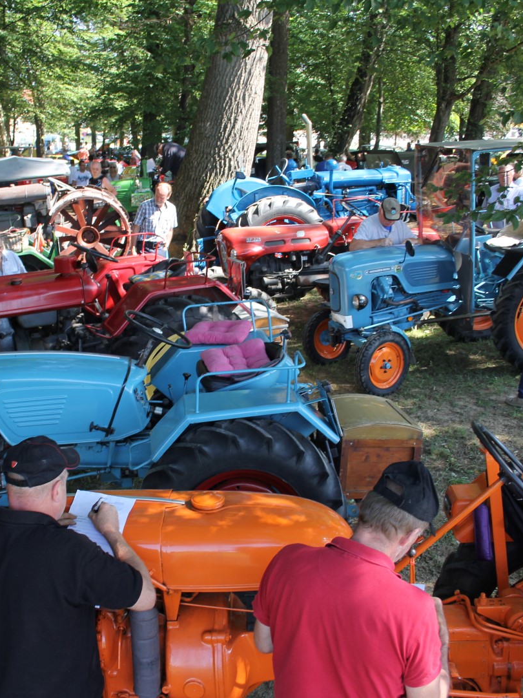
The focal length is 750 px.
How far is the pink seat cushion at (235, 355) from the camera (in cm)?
413.3
